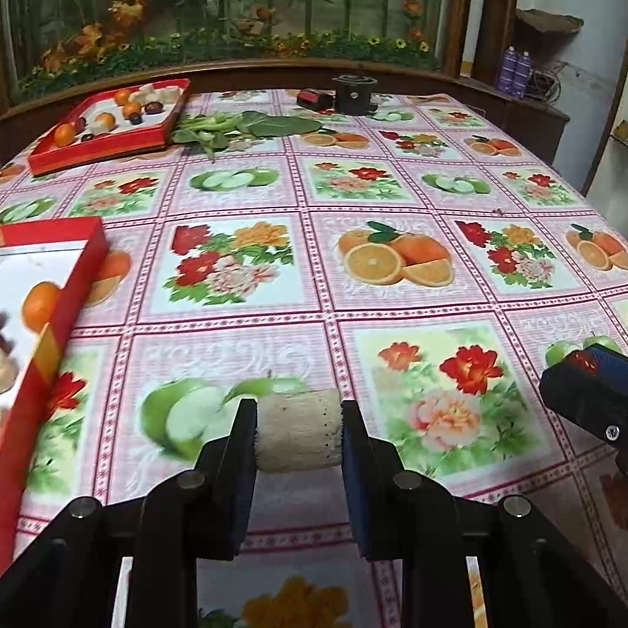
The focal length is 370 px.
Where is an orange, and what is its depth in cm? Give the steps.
Position in the image: (373, 263)
Opposite edges: (344, 261), (402, 267)
Span in the image = √((402 − 344)² + (267 − 261)²) = 58 px
Physical span ≈ 4.3 cm
Depth = focal length × physical span / span in the image = 370 × 4.3 / 58 = 27.4 cm
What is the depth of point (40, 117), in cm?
97.1
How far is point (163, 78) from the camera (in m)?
1.010
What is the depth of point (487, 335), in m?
0.214
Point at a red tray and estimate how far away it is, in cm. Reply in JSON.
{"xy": [46, 159], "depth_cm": 35.9}
